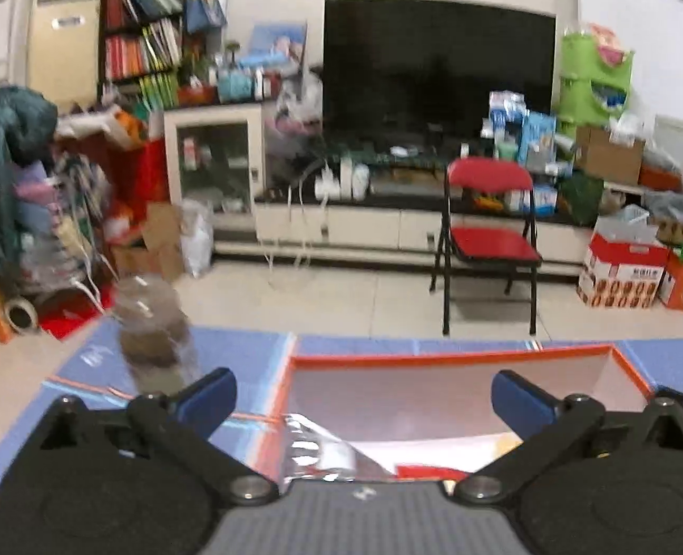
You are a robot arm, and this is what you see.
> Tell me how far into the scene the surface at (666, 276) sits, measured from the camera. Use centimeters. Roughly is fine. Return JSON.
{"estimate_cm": 128}
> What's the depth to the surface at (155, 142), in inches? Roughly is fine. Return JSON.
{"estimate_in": 60}
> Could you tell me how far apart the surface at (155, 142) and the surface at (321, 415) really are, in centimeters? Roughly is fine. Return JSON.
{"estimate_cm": 163}
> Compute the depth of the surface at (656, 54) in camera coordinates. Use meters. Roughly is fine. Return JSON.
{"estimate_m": 1.36}
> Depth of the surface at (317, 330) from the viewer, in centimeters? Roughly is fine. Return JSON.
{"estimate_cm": 125}
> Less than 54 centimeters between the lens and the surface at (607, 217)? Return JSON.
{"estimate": false}
